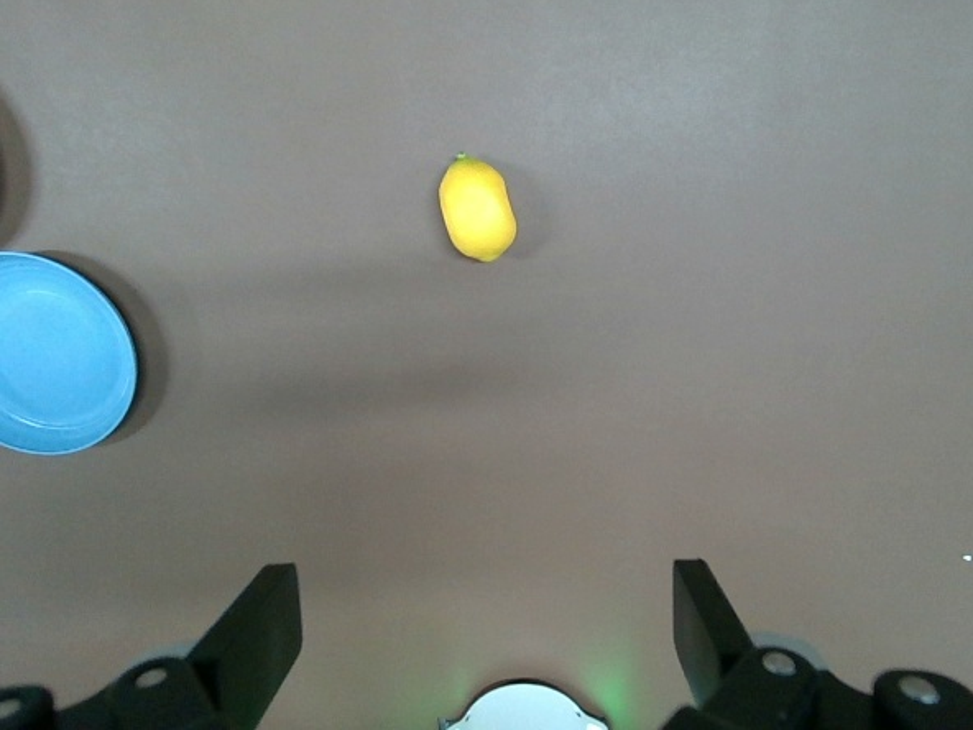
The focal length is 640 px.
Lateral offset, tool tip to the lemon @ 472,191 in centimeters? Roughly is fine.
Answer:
About 3 centimetres left.
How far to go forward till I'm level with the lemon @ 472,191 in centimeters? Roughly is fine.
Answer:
38 centimetres from the fingertips.
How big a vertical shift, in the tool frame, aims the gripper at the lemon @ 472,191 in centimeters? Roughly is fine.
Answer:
Just 14 centimetres up.
